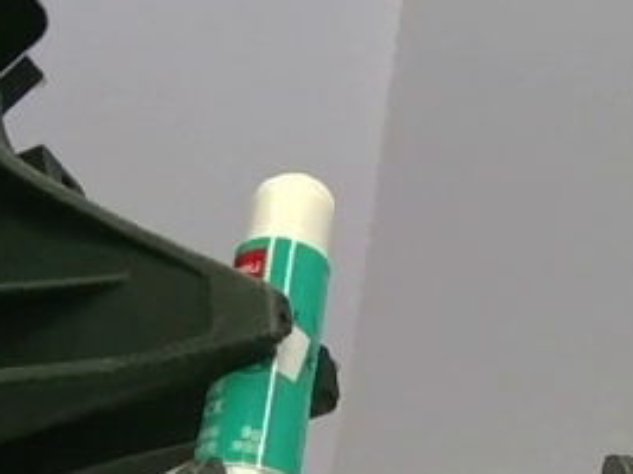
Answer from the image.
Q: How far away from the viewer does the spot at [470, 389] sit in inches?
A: 30.6 inches
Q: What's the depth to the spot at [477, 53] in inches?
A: 31.2 inches
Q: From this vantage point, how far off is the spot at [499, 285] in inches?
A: 29.8 inches
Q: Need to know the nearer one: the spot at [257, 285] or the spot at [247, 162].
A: The spot at [257, 285]
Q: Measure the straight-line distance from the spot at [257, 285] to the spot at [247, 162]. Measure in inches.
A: 24.8 inches
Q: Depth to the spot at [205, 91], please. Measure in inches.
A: 30.1 inches
